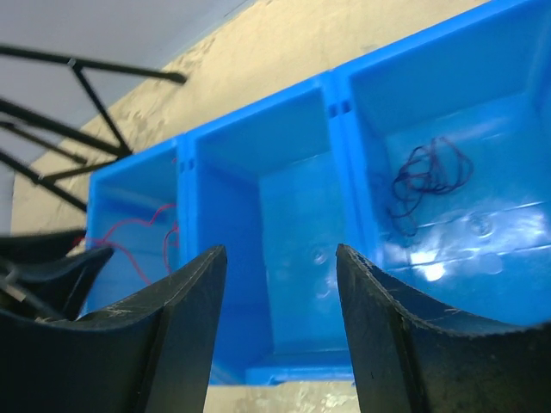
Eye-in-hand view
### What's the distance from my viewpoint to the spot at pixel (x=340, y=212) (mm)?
350mm from the camera.

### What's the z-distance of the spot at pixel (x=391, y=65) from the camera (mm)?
249mm from the camera.

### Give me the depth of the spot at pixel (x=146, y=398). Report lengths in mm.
Its depth is about 69mm.

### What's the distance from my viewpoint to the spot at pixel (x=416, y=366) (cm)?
Roughly 6.0cm.

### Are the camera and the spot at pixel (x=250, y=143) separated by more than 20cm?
Yep

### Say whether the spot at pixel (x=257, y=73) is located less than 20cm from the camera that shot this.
Nope

